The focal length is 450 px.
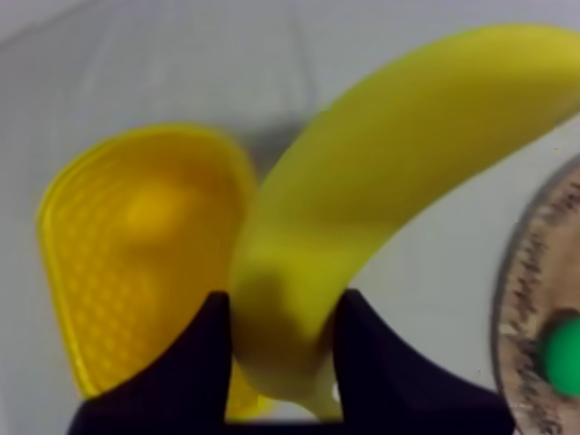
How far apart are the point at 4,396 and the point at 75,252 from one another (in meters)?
0.306

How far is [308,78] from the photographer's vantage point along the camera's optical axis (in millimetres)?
414

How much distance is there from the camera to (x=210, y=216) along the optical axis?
414mm

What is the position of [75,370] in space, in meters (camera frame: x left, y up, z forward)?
(0.182, -0.131, 0.335)

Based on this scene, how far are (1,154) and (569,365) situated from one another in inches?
25.89

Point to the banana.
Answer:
[410,162]

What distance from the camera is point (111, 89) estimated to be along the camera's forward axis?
452 mm

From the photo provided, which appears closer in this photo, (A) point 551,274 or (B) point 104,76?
(A) point 551,274

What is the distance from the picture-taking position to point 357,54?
406 millimetres

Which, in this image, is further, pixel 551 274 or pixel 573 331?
pixel 551 274

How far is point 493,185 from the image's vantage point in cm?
37.9

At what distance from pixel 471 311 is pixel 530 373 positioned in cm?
8.7

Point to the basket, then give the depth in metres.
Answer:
(137,255), 0.427 metres

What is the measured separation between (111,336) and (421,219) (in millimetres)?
306

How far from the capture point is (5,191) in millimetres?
477

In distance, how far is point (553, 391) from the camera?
0.350 m

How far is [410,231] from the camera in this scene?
0.395 m

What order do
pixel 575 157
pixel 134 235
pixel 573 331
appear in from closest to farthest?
pixel 573 331
pixel 575 157
pixel 134 235

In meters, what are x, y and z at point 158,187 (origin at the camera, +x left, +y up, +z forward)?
(0.127, 0.029, 0.419)
